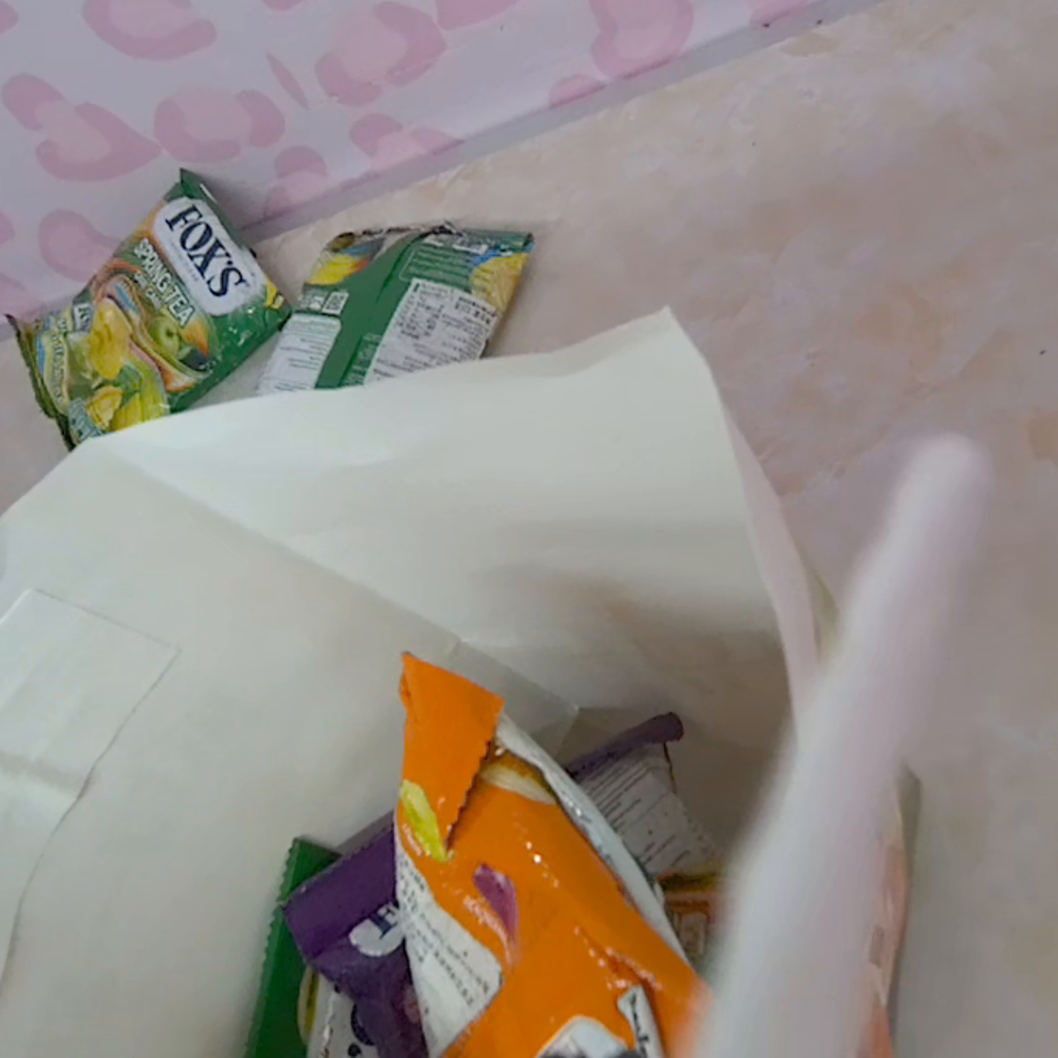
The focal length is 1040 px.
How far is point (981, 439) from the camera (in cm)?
40.3
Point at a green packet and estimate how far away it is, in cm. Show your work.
Pixel: (182, 304)
Edges: (45, 411), (240, 242)
Apparent span = √((240 − 45)² + (411 − 242)²) = 258 px
Real span ≈ 14.4 cm
Distance = focal length × real span ÷ apparent span = 1040 × 14.4 ÷ 258 = 58.0 cm
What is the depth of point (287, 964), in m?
0.268
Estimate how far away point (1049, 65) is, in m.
0.460
